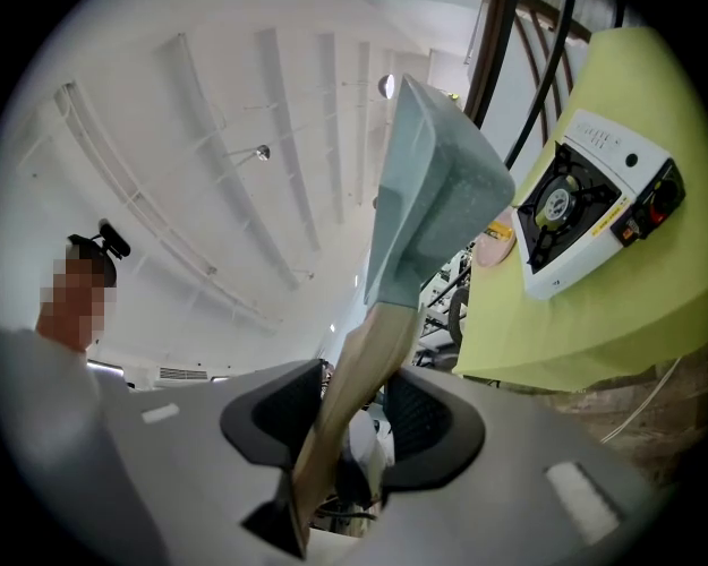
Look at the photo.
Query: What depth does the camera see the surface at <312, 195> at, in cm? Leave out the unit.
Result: 420.7
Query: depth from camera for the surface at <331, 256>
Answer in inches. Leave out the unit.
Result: 227.2
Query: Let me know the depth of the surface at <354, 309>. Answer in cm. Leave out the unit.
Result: 586.4
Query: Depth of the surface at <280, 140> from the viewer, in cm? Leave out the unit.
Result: 253.4
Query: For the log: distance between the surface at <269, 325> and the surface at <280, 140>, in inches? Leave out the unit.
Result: 165.6
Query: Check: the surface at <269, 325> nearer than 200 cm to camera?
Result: no
